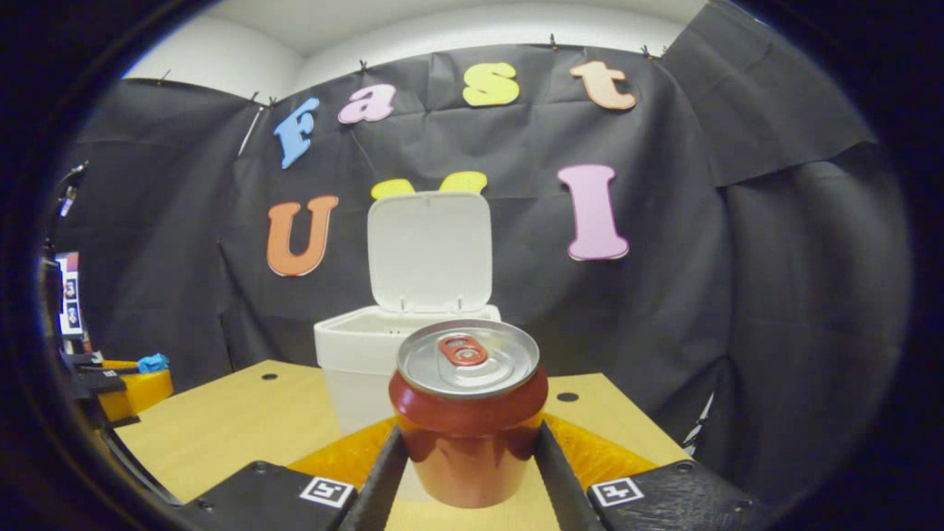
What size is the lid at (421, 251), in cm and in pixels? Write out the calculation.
Actual size ≈ 19.1 cm
Opposite edges: (368, 251), (491, 251)
Size in pixels = 491 - 368 = 123 px
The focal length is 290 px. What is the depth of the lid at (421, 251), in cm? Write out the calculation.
Distance from the camera = focal length · actual size / size in pixels = 290 · 19.1 / 123 = 45.0 cm
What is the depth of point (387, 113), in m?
0.794
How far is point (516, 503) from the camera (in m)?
0.302
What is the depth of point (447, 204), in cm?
41.9
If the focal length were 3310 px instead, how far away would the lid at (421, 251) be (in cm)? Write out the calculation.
Distance from the camera = focal length · actual size / size in pixels = 3310 · 19.1 / 123 = 514.0 cm
